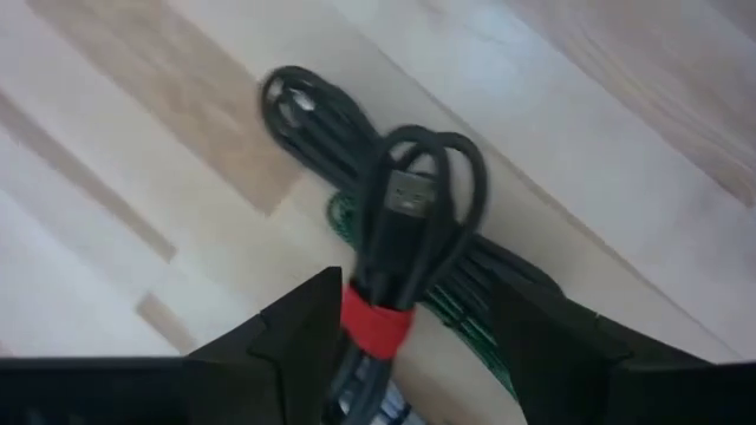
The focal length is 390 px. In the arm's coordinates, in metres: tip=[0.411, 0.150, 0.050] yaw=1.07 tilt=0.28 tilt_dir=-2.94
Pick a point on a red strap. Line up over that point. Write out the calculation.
Red strap: at (377, 324)
Where the gripper would land: (420, 267)
Gap right in the picture: about -0.014 m
Gap up in the picture: about -0.020 m
Picture right, in the arm's axes = (cos(yaw), sin(yaw)) = (cos(1.07), sin(1.07)) = (0.480, 0.877)
Picture up, in the arm's axes = (-sin(yaw), cos(yaw)) = (-0.877, 0.480)
Move = gap right * picture right + gap up * picture up = -0.014 * (0.480, 0.877) + (-0.020) * (-0.877, 0.480) = (0.011, -0.022) m
New position = tip + move = (0.411, 0.150) + (0.011, -0.022) = (0.422, 0.128) m
Length of the move = sqrt(0.011^2 + (-0.022)^2) = 0.025 m
Lined up before the move (within 0.02 m)? 0.025 >= 0.02, so no
